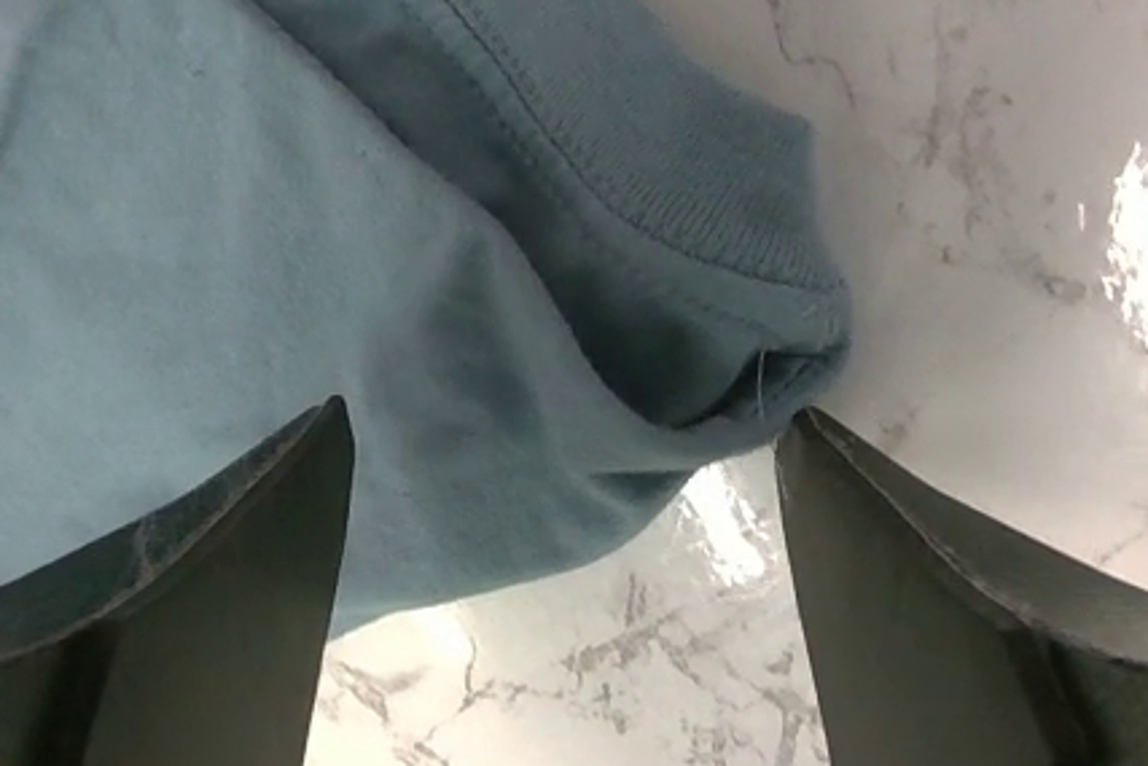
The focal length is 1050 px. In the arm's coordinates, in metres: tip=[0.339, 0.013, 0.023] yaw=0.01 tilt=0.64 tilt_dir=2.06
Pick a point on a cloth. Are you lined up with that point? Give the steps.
Cloth: at (194, 84)
Where the gripper would land, going straight down: (564, 431)
Error right in the image: about -0.060 m
Error up in the image: about 0.047 m
Image right, in the arm's axes = (cos(yaw), sin(yaw)) = (cos(0.01), sin(0.01)) = (1.000, 0.010)
Image up, in the arm's axes = (-sin(yaw), cos(yaw)) = (-0.010, 1.000)
Move = error right * image right + error up * image up = -0.060 * (1.000, 0.010) + 0.047 * (-0.010, 1.000) = (-0.060, 0.046) m
Goal = tip + move = (0.339, 0.013) + (-0.060, 0.046) = (0.279, 0.059) m
Length of the move = sqrt((-0.060)^2 + 0.046^2) = 0.076 m
Lined up (within 0.02 m)? 0.076 >= 0.02, so no
